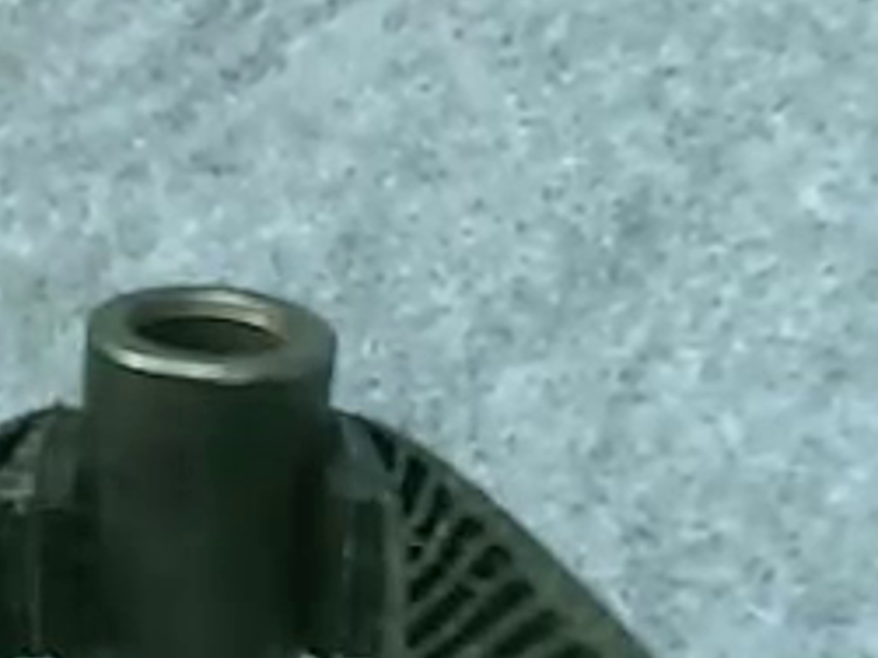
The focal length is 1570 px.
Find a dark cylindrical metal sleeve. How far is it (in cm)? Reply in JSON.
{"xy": [208, 379], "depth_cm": 10.9}
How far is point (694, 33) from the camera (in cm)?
16.5
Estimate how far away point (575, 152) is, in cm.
16.6
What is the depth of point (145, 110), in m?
0.178
